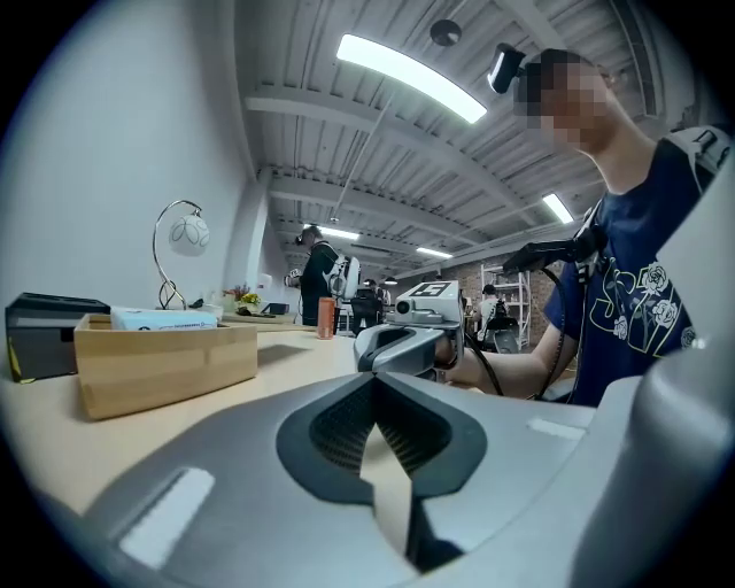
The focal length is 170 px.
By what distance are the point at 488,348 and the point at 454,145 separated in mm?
3140

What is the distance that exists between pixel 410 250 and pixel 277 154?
171.47 inches

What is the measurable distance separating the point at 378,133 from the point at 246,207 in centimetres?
223.0

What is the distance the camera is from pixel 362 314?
345.9cm

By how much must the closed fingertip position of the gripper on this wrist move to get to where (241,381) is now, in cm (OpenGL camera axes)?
(-20.1, -8.2, -10.1)

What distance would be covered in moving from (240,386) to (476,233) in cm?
572.7

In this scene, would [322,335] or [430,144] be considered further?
[430,144]

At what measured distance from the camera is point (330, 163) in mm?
2525

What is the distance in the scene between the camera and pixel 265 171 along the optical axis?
237.4cm

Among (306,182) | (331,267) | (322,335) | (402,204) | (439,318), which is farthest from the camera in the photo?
(402,204)

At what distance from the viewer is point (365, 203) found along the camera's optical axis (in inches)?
131.57

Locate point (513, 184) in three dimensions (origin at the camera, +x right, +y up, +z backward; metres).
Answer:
(2.719, 2.044, -2.370)

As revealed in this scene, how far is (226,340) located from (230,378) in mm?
57

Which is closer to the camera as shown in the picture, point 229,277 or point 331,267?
point 331,267

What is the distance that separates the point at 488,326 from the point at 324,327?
2807 mm

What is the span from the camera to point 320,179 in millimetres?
2940

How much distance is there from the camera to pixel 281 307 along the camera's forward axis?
62.41 inches

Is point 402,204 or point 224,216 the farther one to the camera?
point 402,204

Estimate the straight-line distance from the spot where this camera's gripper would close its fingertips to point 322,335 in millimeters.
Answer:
556

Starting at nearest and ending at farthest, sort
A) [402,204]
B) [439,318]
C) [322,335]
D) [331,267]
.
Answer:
[439,318] → [322,335] → [331,267] → [402,204]

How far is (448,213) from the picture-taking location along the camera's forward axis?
3.821 meters

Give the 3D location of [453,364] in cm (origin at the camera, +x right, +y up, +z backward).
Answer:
(9.8, -8.4, -18.2)

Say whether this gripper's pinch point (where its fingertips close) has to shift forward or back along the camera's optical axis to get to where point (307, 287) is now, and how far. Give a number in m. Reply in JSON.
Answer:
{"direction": "forward", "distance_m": 1.427}

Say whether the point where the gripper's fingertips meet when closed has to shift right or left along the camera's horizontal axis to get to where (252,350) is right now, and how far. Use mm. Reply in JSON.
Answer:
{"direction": "left", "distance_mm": 188}

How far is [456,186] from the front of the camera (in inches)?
112.09

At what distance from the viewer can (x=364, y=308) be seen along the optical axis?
11.283 feet

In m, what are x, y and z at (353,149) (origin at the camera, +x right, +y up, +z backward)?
(-0.246, 2.205, -2.219)
